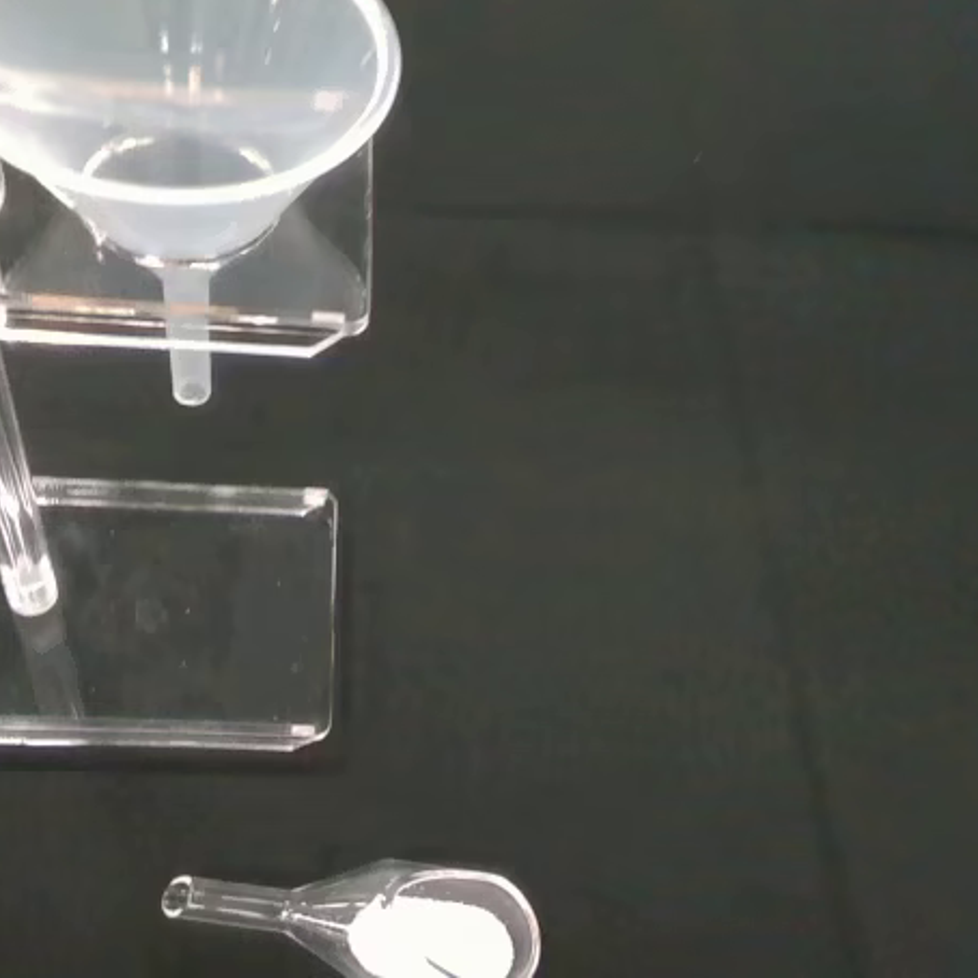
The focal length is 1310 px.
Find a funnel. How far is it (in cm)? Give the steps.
Position in the image: (393, 918)
Edges: (173, 918), (535, 918)
Apparent size = 535 - 173 = 362 px
Actual size ~ 10.3 cm
Distance from the camera = focal length * actual size / apparent size = 1310 * 10.3 / 362 = 37.3 cm
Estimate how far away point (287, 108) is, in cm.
27.6
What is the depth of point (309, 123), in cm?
26.9
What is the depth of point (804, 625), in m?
0.460
